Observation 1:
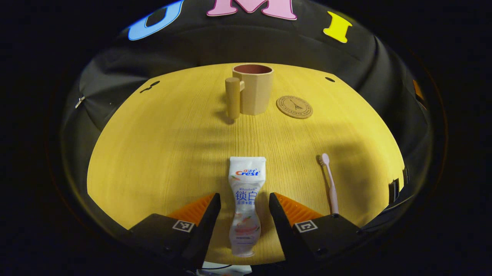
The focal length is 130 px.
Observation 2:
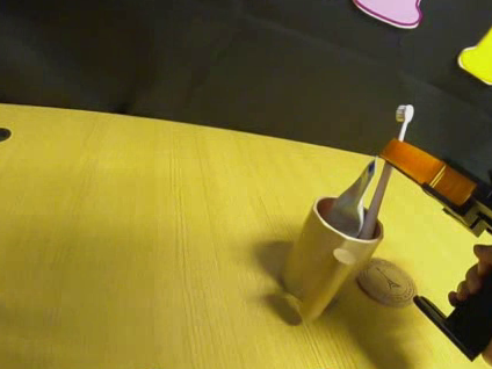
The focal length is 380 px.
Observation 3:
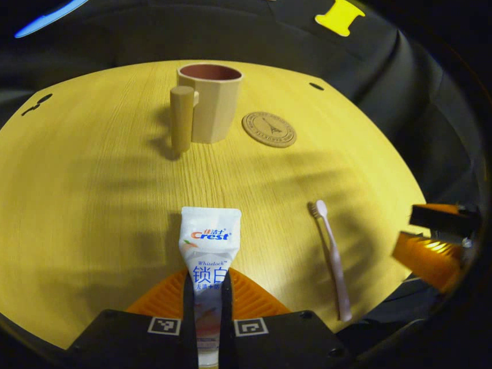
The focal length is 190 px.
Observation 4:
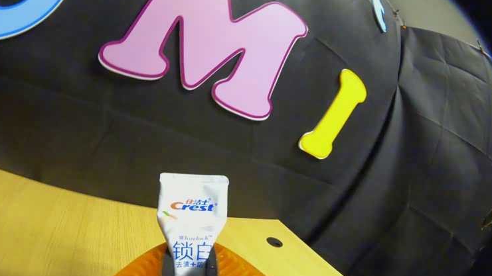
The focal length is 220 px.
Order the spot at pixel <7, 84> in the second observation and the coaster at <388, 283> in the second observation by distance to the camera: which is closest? That would be the coaster at <388, 283> in the second observation.
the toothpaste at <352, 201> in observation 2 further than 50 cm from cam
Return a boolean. False
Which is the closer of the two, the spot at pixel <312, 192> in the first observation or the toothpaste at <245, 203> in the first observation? The toothpaste at <245, 203> in the first observation is closest.
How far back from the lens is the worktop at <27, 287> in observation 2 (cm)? I'd say 27.8 cm.
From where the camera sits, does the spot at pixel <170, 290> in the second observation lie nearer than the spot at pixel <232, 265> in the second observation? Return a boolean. True
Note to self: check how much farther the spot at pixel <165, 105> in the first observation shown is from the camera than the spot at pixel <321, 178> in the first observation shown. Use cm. by 11.7 cm
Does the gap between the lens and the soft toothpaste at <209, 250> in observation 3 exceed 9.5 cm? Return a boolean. True
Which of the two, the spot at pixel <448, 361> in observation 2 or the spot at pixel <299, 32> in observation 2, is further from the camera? I think the spot at pixel <299, 32> in observation 2.
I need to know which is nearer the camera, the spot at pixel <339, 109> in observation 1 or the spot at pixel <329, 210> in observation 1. That's the spot at pixel <329, 210> in observation 1.
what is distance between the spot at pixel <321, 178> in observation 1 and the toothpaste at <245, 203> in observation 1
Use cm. My estimate is 13.5 cm.
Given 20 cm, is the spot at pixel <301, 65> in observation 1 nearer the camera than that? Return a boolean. False
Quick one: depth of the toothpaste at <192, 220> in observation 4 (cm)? Its depth is about 11.7 cm.
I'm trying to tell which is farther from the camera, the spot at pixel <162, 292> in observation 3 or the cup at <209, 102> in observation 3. The cup at <209, 102> in observation 3 is the farther one.
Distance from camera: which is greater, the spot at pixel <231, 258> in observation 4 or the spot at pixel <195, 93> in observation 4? The spot at pixel <195, 93> in observation 4 is the farther one.
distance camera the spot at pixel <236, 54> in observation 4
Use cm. I'd estimate 37.4 cm.
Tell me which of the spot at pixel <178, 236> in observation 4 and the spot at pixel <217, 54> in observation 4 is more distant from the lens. It's the spot at pixel <217, 54> in observation 4.
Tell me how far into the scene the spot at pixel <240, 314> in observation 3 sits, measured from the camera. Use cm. It's about 7.6 cm away.
